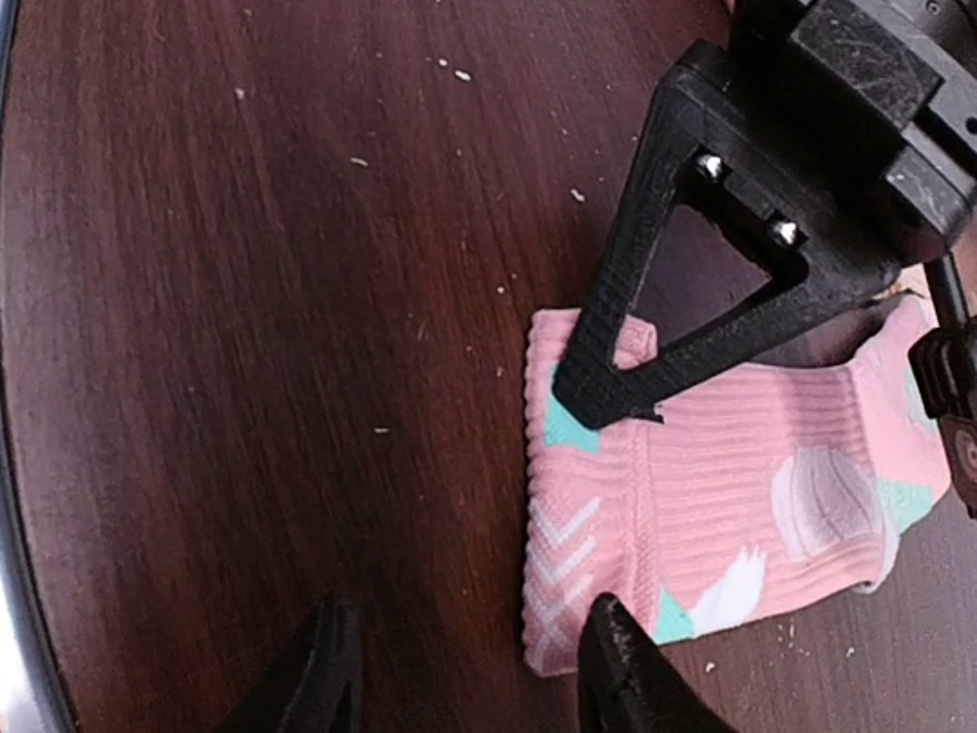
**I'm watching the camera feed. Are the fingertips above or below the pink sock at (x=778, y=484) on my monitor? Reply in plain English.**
The fingertips appear below the pink sock at (x=778, y=484) in the photo.

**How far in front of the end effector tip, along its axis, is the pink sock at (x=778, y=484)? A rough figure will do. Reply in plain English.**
Measured along the approach axis, the fingertips are short of the pink sock at (x=778, y=484) by 3 in.

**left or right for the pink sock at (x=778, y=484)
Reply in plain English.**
Aligning the TCP with the pink sock at (x=778, y=484) requires a shift to the right.

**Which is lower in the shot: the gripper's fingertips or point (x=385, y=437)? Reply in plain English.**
The gripper's fingertips are lower in the shot.

